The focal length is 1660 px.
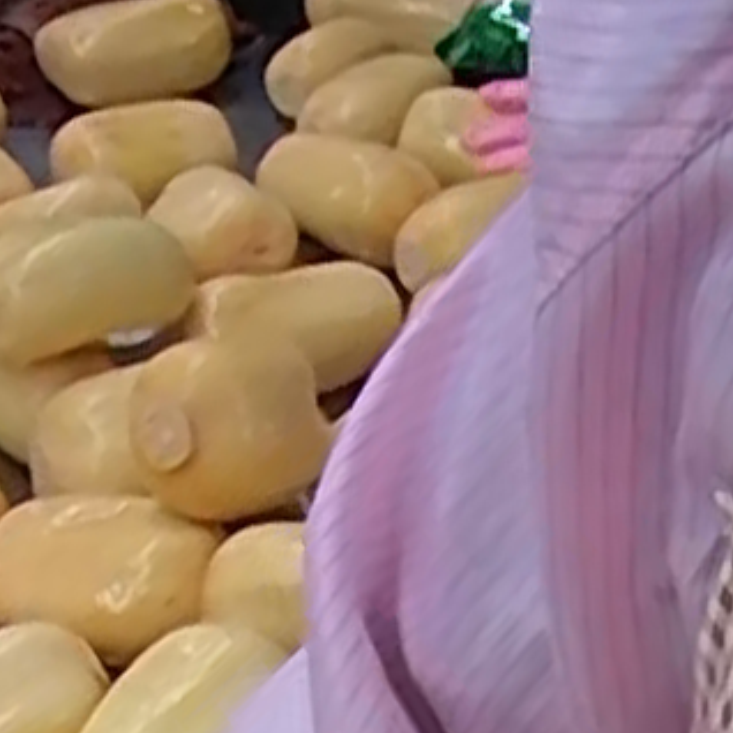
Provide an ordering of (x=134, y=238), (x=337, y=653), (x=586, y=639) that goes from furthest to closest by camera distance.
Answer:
(x=134, y=238)
(x=337, y=653)
(x=586, y=639)

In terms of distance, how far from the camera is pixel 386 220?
0.980 metres

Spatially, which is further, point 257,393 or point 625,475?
point 257,393

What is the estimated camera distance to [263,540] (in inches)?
27.93

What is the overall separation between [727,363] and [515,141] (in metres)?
0.768

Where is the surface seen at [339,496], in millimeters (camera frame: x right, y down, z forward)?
(-6, 30, 384)

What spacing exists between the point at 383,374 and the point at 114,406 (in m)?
0.440

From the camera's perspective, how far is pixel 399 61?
3.795ft

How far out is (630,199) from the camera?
0.268 m

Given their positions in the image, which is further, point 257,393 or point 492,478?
point 257,393

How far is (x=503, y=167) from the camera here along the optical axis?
3.273ft

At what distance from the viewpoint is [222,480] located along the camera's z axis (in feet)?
2.391

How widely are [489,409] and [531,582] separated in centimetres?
3.8

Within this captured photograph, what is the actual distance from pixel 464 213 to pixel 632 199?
70.0 centimetres

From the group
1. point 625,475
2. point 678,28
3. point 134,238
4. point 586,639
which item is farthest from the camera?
point 134,238

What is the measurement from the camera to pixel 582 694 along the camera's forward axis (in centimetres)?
34.5

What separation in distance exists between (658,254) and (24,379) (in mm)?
590

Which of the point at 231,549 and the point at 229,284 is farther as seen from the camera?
the point at 229,284

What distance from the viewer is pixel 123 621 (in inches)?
28.41

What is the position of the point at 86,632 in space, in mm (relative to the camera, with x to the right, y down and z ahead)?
(-120, 114, 711)

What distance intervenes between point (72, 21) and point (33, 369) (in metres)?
0.437

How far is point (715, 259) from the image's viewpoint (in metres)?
0.267

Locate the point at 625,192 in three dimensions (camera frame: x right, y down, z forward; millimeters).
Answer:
(41, -28, 268)
